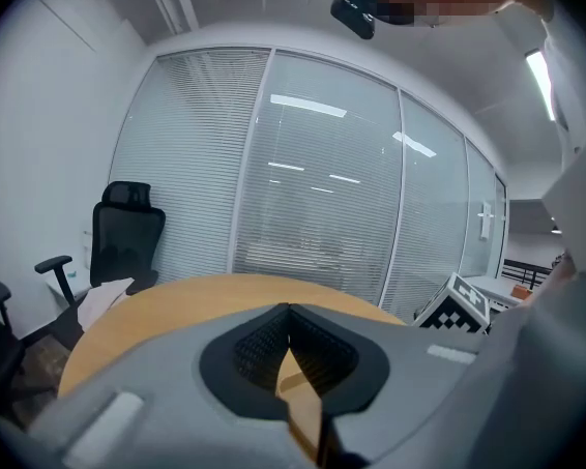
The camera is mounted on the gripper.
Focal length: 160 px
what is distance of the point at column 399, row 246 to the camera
approx. 107.2 cm

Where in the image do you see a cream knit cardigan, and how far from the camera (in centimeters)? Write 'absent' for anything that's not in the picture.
absent

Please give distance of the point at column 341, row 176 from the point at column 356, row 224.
approx. 33.3 cm

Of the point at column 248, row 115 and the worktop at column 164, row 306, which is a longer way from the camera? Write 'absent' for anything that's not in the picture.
the point at column 248, row 115

